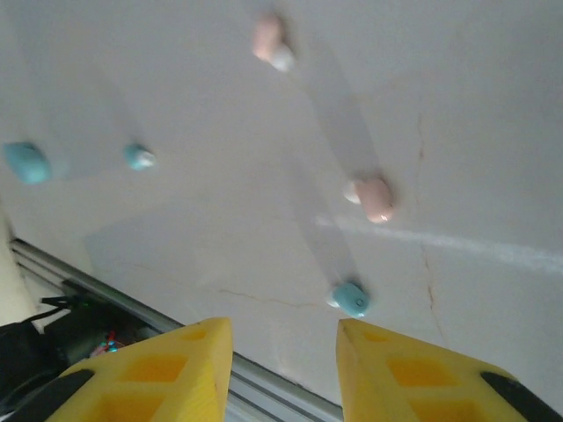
Please report the distance between the lens and the pink earbud @ (377, 199). Tell me briefly. Answer: 17.5 centimetres, roughly.
Please report the distance between the lens and the light blue earbud @ (26, 163). Tell me briefly. Answer: 39.1 centimetres, roughly.
Please report the distance between the lens and the grey worktop @ (176, 229). Tell me briefly. Answer: 29.5 centimetres, roughly.
Please report the distance between the lens and the small teal earbud @ (139, 156). Tell me briefly. Answer: 27.3 centimetres, roughly.
Tell me the width of the pink earbud @ (377, 199) in the real world. Tell me briefly. Answer: Around 1.7 centimetres across.
To grasp the small teal earbud @ (139, 156), what opening width is needed? Tell me briefly. Answer: Probably around 2.2 centimetres.
